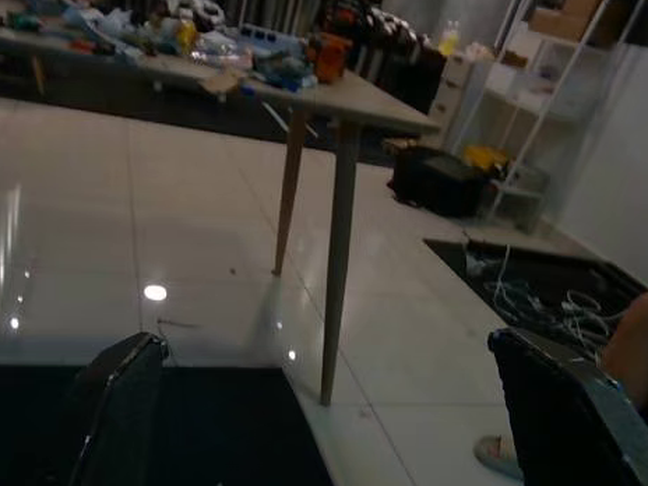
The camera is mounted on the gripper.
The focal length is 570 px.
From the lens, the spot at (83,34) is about 3.5 ft away.
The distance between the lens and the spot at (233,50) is 4.0 ft.
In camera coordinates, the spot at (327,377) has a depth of 4.6 ft.
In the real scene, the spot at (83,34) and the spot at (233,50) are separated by 1.0 ft, point to point.
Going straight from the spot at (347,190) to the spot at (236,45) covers 1.6 ft.
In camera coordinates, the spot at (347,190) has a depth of 4.1 ft.
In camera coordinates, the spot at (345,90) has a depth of 4.2 ft.
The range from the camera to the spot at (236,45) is 4.6 ft.
